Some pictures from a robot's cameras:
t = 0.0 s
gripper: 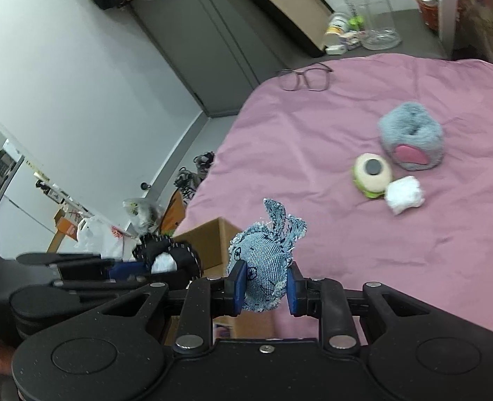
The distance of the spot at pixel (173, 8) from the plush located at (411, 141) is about 132.0 cm.
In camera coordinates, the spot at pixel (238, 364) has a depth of 5.0 cm.
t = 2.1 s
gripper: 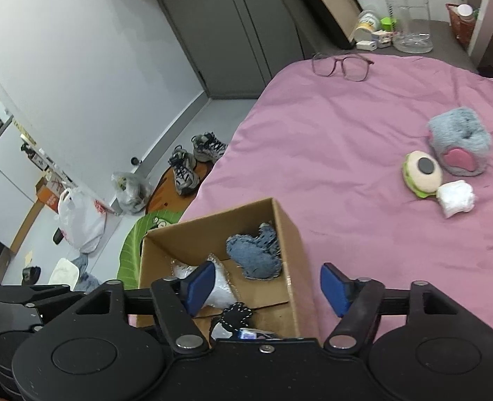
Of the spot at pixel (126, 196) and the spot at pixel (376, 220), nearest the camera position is the spot at pixel (376, 220).
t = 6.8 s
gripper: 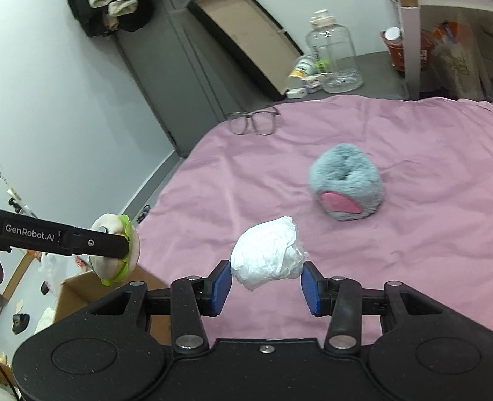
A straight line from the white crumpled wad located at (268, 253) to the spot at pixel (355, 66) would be 63.2 cm long.
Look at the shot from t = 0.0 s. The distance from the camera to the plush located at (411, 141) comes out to 26.8 cm.
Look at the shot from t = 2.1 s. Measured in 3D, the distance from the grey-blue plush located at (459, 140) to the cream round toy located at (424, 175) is 6.7 cm.
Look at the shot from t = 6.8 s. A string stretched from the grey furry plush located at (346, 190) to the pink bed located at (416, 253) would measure 10.4 cm.
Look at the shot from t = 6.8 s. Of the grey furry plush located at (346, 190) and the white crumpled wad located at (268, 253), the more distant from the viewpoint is the grey furry plush.
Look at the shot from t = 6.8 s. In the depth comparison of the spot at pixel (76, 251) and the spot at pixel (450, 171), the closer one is the spot at pixel (76, 251).
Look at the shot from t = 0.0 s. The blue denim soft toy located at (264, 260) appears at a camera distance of 13.2 cm.
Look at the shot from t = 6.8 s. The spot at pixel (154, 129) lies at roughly 154.5 cm from the camera.
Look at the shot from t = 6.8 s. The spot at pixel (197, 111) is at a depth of 138.1 cm.
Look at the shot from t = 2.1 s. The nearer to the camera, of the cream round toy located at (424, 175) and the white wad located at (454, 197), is the white wad.
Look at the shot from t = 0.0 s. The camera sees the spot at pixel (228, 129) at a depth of 151.6 cm.
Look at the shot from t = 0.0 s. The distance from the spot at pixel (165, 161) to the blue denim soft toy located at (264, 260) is 146.5 cm.
